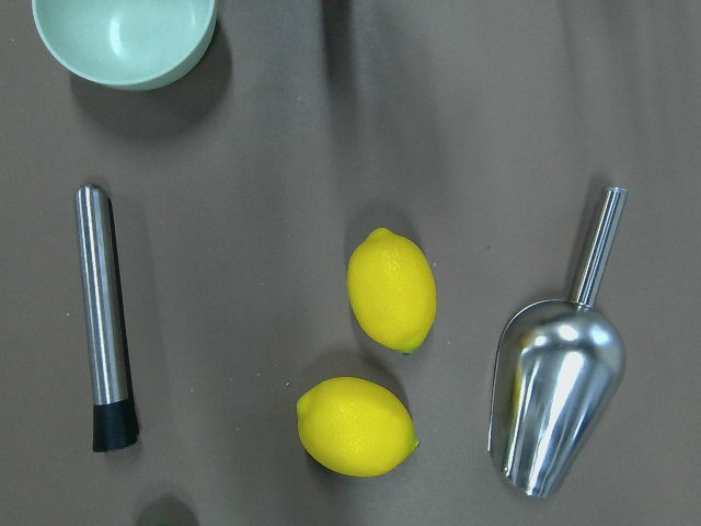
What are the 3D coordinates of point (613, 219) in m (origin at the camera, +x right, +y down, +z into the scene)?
(0.200, -0.032, 0.386)

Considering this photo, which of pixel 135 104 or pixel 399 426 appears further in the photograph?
pixel 135 104

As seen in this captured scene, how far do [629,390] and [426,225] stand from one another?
20.8cm

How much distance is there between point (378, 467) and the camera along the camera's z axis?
0.35 meters

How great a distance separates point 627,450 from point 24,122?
559 millimetres

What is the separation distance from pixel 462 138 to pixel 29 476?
445 mm

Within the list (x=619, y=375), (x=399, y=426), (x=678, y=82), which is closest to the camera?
(x=399, y=426)

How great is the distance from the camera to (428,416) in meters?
0.40

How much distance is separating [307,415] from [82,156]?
0.28 meters

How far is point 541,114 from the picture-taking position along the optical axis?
0.41m

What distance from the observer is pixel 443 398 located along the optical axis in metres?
0.41

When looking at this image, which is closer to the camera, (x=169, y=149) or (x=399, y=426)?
(x=399, y=426)

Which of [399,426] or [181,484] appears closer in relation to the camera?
[399,426]

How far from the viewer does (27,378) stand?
410 millimetres

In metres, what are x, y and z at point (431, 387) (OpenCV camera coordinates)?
(0.063, 0.101, 0.405)

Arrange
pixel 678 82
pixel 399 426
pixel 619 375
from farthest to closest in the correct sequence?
pixel 678 82 > pixel 619 375 > pixel 399 426

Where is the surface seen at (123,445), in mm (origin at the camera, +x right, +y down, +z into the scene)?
(-173, 140, 383)

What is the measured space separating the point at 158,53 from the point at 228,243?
16.7 cm

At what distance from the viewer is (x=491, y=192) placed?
1.351 ft

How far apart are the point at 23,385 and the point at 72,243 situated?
0.397 ft

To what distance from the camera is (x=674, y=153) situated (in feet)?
1.35

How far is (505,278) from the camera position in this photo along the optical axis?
409 millimetres

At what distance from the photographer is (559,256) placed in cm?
40.9
